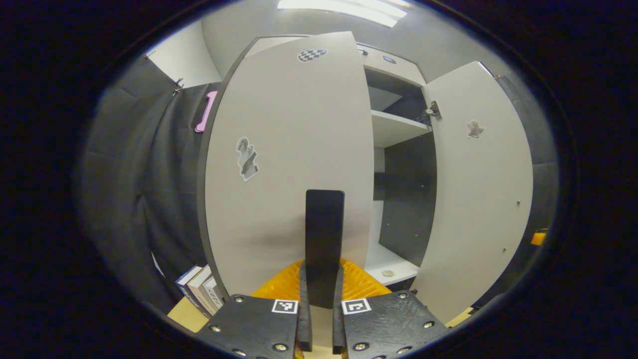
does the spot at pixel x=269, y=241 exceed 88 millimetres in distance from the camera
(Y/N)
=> Y
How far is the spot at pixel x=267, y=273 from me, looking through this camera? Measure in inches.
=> 7 inches
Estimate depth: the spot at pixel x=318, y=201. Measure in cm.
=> 12 centimetres
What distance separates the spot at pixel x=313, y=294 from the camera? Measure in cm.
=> 11 centimetres
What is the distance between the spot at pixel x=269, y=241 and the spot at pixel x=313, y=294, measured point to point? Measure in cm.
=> 10 centimetres
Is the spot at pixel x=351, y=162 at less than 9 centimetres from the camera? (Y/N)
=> N
